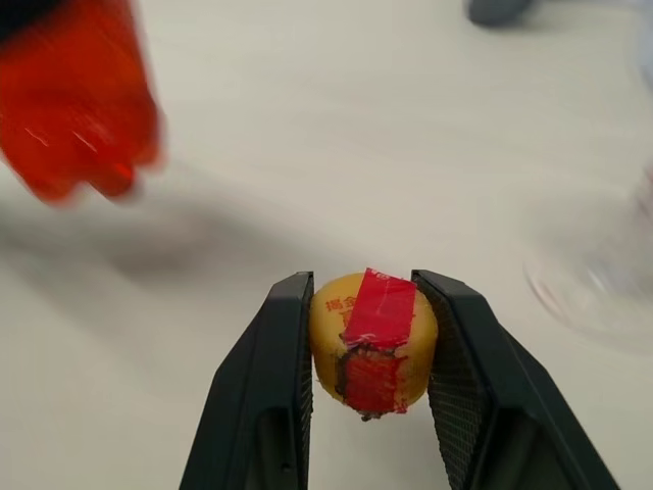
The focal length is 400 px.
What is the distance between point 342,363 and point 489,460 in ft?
0.09

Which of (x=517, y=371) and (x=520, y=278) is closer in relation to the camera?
(x=517, y=371)

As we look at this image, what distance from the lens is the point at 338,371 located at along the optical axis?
7.4cm

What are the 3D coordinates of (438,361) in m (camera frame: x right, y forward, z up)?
(0.022, 0.077, -0.022)

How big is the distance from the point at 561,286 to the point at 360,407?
7.50 inches

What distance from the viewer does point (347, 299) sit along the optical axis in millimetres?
81

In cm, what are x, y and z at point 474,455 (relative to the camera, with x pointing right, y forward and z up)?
(2.4, 6.4, -3.3)

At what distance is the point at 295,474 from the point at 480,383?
1.26 inches

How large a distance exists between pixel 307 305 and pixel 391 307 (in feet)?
0.05

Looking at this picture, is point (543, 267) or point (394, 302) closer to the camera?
point (394, 302)

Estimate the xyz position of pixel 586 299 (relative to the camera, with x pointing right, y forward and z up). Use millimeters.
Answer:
(140, 215, -27)

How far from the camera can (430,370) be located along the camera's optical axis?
7.9 centimetres

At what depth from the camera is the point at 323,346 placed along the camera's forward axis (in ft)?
0.24

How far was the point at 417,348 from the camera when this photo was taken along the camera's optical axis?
0.07 meters

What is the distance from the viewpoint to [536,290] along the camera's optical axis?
0.724 ft

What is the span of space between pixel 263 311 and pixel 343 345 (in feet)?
0.05

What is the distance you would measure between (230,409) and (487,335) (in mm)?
43

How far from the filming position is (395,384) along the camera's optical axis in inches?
2.90

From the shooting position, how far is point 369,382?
0.241 ft

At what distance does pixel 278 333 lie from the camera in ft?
0.22

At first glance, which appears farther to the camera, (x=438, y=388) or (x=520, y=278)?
(x=520, y=278)
